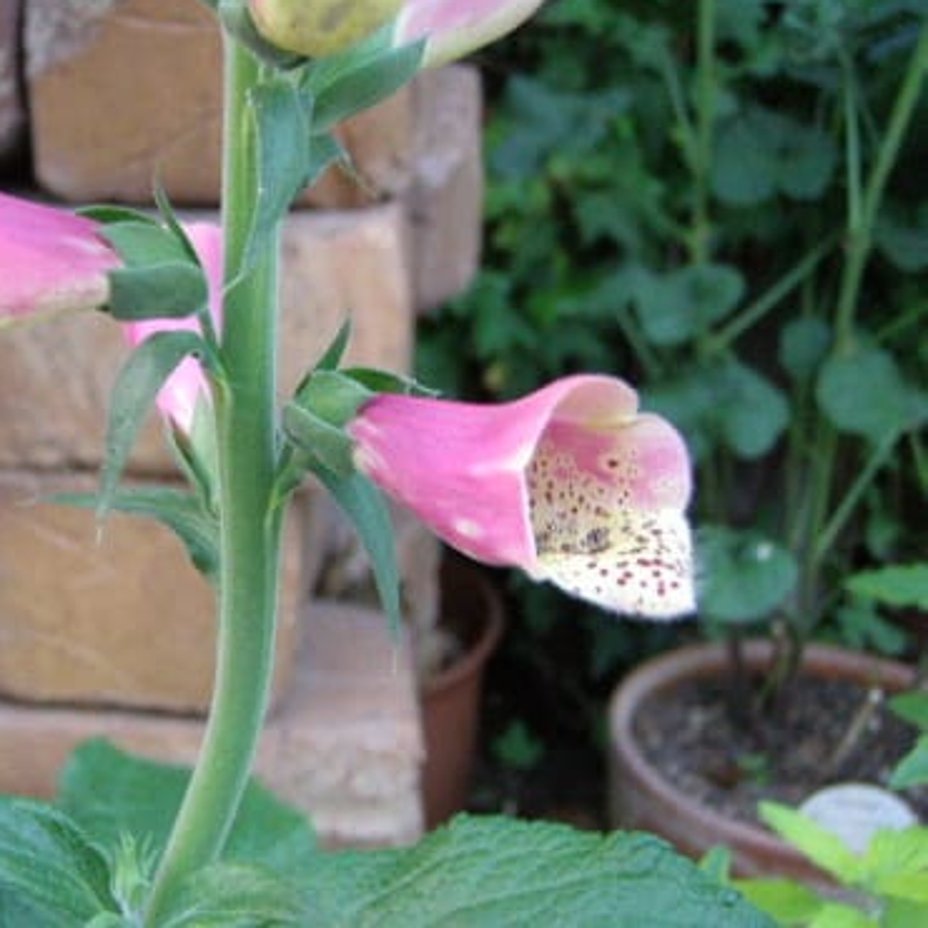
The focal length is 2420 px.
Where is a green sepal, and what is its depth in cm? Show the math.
Pixel: (277, 156)
Edge pixels: (247, 269), (287, 81)
Size in the image = √((287 - 247)² + (269 - 81)²) = 192 px
Physical size ≈ 2.6 cm
Distance from the camera = focal length · physical size / size in the image = 2420 · 2.6 / 192 = 32.8 cm
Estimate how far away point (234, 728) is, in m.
0.36
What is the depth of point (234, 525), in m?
0.35
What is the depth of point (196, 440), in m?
0.38
